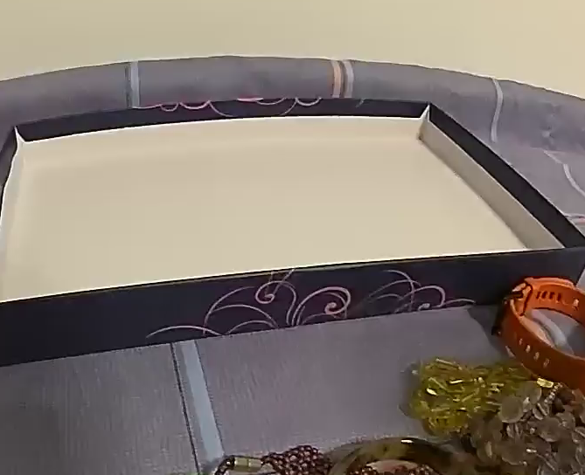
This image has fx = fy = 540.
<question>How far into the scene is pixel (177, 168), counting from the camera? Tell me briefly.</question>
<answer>About 32.7 cm from the camera.</answer>
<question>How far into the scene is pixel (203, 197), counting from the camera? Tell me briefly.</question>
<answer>About 30.2 cm from the camera.</answer>
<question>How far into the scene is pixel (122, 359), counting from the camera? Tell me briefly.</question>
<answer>About 19.6 cm from the camera.</answer>
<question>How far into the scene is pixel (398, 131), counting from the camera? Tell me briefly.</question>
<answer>About 40.3 cm from the camera.</answer>
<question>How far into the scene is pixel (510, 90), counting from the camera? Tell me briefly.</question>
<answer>About 50.1 cm from the camera.</answer>
